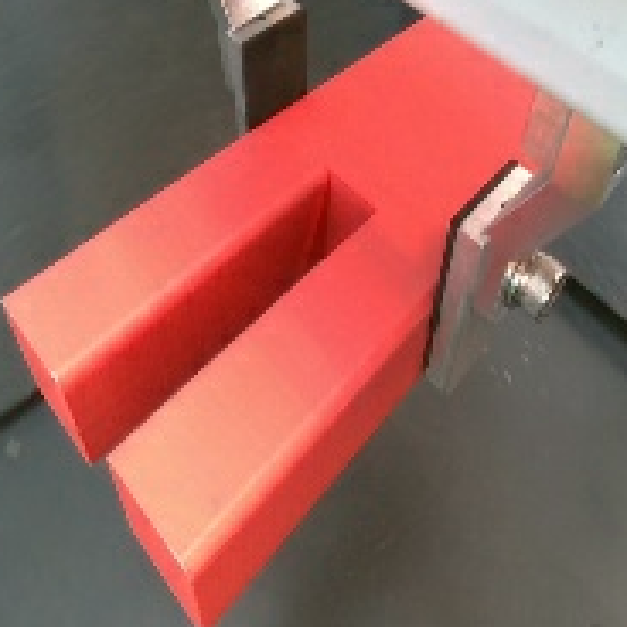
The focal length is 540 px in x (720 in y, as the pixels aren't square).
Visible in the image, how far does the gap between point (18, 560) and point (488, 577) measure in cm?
18.7

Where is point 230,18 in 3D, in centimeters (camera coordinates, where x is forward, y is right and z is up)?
(14.9, -2.3, 6.0)

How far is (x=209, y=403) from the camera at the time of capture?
0.359ft

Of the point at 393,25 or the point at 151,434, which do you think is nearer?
the point at 151,434

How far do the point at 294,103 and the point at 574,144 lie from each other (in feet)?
0.294

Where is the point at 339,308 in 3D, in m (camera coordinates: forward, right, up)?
(0.125, 0.006, 0.001)

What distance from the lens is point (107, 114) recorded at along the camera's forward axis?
25.5 centimetres

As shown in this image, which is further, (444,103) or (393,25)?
(393,25)

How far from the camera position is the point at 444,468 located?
225 millimetres

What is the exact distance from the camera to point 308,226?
153 millimetres

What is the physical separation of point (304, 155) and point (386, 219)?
1.14 inches

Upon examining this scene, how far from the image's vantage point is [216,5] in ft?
0.494

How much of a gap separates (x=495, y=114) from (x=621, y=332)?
0.443 ft

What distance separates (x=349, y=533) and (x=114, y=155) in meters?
0.169

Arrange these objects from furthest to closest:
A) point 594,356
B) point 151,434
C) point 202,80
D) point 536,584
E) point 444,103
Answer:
1. point 202,80
2. point 594,356
3. point 536,584
4. point 444,103
5. point 151,434

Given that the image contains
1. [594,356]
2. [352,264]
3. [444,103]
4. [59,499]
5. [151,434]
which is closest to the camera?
[151,434]

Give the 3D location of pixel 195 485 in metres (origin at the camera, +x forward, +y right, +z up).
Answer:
(0.100, -0.022, -0.024)

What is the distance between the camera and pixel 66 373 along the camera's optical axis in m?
0.112

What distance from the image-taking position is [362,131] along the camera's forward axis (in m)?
0.162

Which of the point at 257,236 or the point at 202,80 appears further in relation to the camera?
the point at 202,80

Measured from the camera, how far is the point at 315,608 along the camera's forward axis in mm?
197

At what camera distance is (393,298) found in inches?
5.00

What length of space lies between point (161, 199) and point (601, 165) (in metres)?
0.102
